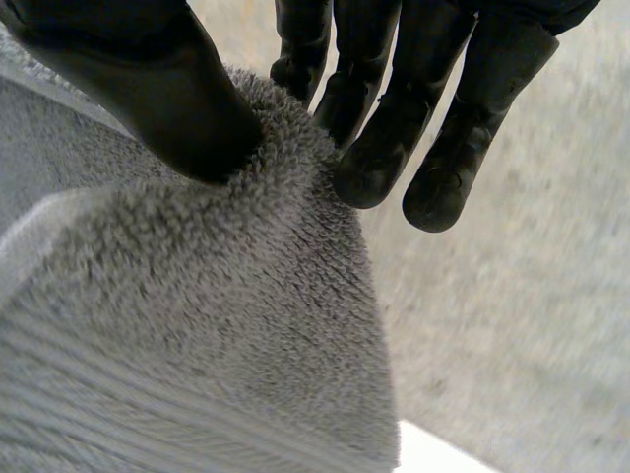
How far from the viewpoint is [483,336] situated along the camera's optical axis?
1.831 ft

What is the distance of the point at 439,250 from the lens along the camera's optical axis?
58.8 cm

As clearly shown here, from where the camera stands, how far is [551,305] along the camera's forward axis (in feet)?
1.709

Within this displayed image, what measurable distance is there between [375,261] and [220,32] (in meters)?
0.563

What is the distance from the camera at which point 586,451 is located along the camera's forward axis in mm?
500

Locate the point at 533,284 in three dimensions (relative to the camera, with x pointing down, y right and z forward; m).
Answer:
(0.070, 0.306, 0.532)

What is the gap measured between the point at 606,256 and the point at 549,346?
13.8 cm

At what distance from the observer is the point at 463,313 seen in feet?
1.873

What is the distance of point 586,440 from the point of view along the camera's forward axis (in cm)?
50.1

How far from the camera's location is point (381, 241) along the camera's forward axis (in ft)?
2.062

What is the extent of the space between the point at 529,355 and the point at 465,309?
0.100 meters

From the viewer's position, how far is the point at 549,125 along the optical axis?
0.527 metres

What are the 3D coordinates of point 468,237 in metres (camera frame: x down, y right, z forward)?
(0.007, 0.231, 0.570)

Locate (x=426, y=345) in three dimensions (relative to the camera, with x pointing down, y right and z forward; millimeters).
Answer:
(172, 176, 593)

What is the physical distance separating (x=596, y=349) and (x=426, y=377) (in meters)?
0.226

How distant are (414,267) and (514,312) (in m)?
0.151

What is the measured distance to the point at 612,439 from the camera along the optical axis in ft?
1.604

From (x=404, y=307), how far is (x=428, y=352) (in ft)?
0.246
